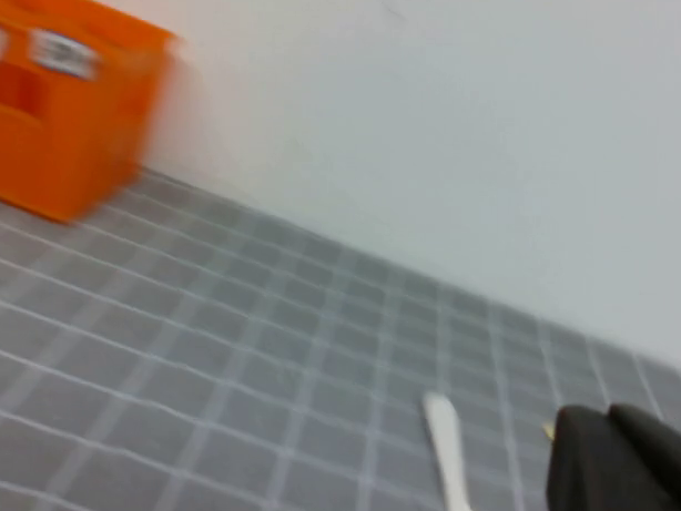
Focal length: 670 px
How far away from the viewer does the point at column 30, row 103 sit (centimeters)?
46.7 centimeters
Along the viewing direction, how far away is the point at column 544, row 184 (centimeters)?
59.4 centimeters
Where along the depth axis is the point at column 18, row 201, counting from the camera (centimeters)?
49.5 centimeters
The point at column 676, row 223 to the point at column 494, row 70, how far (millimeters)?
211 millimeters
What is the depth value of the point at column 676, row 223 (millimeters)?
596 millimeters
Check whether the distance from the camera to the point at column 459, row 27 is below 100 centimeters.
yes
